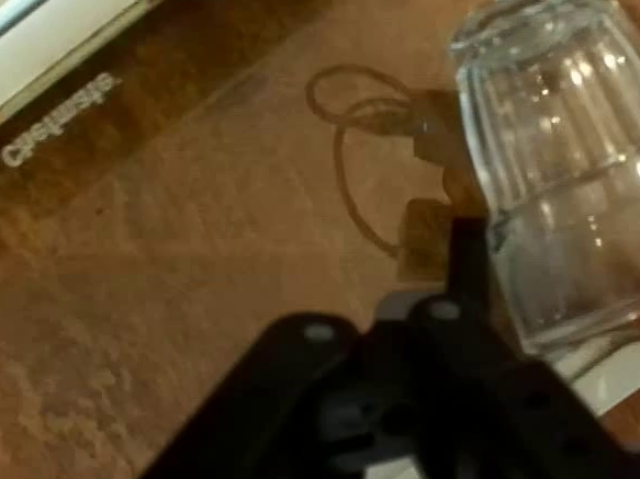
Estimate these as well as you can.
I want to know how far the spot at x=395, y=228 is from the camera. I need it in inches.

9.7

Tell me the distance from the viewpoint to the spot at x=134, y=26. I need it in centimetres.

25.0

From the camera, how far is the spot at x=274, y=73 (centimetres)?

24.4

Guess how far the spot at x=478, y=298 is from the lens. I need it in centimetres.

13.0

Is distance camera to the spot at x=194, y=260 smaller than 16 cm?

nope

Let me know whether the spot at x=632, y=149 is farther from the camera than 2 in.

yep

